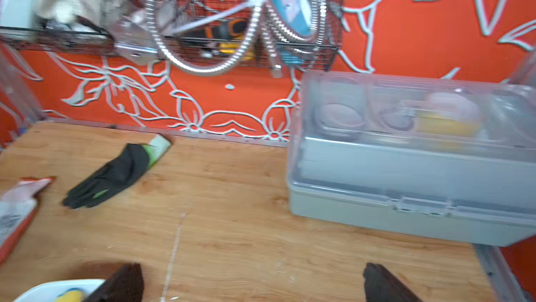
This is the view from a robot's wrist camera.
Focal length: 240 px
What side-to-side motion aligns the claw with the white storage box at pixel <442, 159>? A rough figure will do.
Maybe 26 cm right.

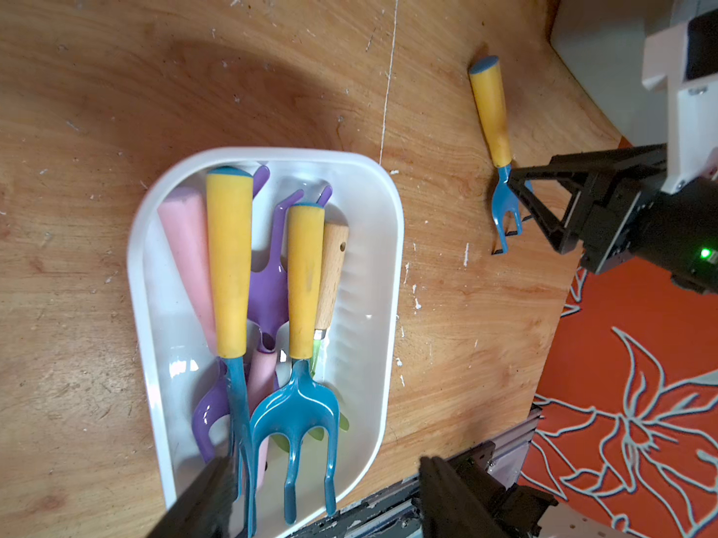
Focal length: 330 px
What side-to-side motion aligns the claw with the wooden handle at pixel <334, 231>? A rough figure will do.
Maybe 1 cm right.

